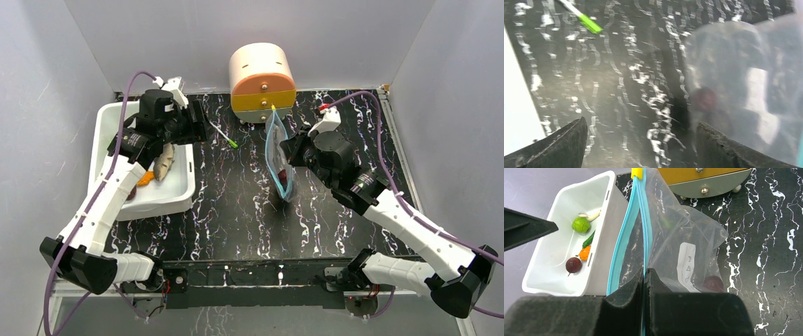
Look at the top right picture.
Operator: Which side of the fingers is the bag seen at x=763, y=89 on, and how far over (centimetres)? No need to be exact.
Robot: Best guess: 14 cm right.
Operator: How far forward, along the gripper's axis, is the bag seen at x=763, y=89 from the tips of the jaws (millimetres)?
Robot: Close to 97 mm.
